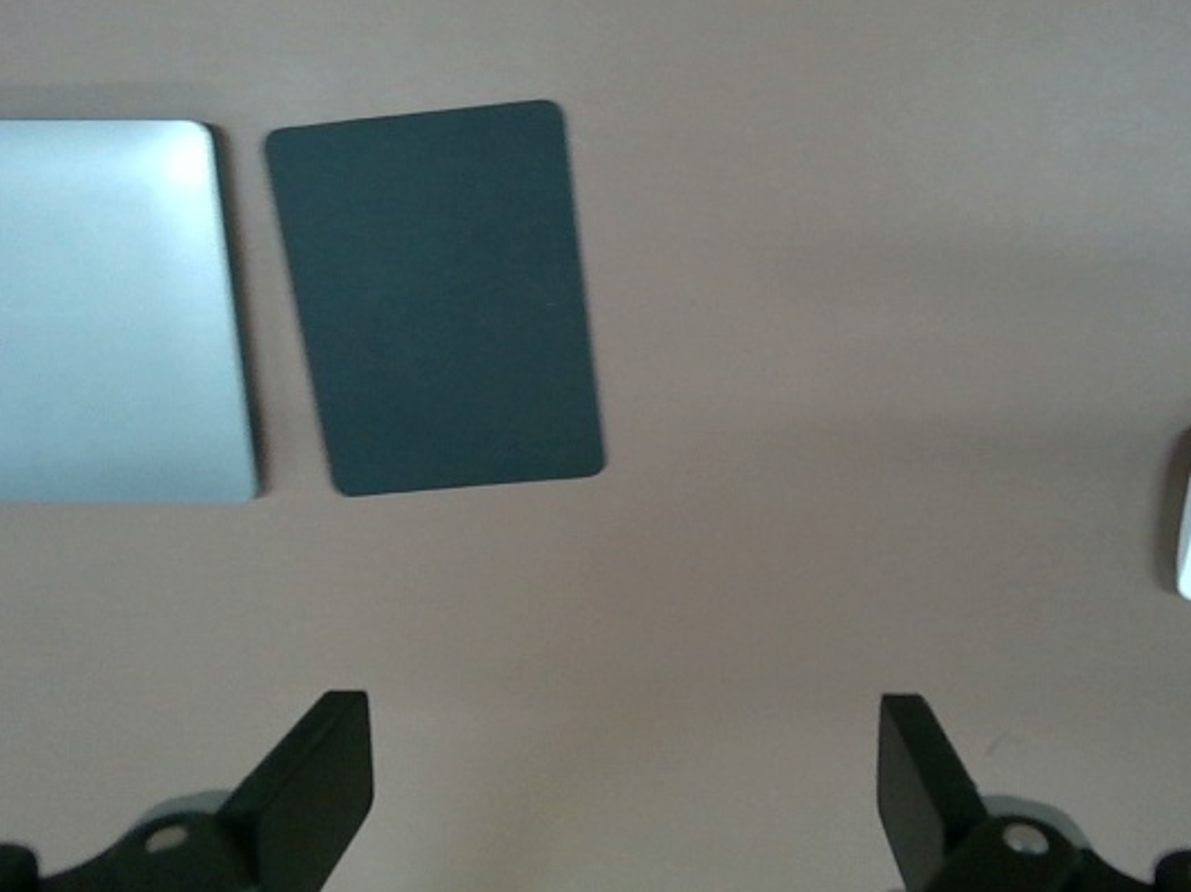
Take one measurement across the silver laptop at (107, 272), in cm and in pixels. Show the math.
True size ≈ 21.4 cm
Endpoints: (107, 121), (107, 500)
Apparent size = 500 - 121 = 379 px
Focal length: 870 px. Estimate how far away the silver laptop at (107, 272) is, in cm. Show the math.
Depth = focal length × true size / apparent size = 870 × 21.4 / 379 = 49.1 cm
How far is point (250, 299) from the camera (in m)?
0.478
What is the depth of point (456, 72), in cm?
44.7
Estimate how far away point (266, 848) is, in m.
0.114
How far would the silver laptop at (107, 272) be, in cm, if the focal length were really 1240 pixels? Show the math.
Depth = focal length × true size / apparent size = 1240 × 21.4 / 379 = 70.0 cm
